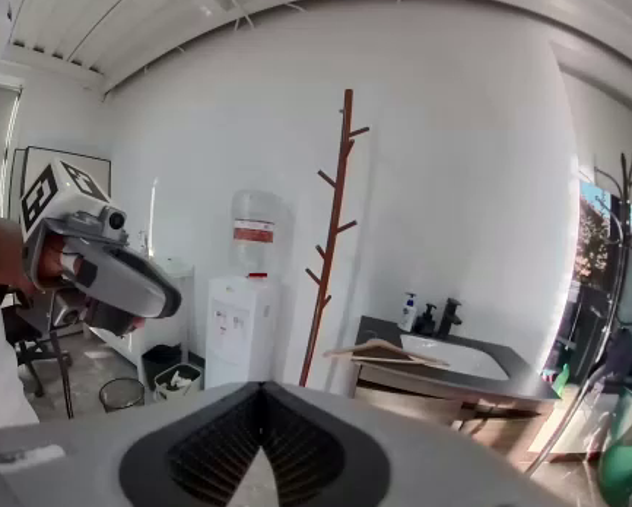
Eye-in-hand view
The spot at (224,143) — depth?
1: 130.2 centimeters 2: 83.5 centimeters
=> 1
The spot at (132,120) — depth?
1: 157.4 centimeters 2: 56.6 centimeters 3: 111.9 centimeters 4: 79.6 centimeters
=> 1
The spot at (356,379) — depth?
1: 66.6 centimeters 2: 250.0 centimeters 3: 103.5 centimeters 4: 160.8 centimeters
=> 1
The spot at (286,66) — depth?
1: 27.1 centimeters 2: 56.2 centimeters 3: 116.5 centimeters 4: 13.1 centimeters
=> 3
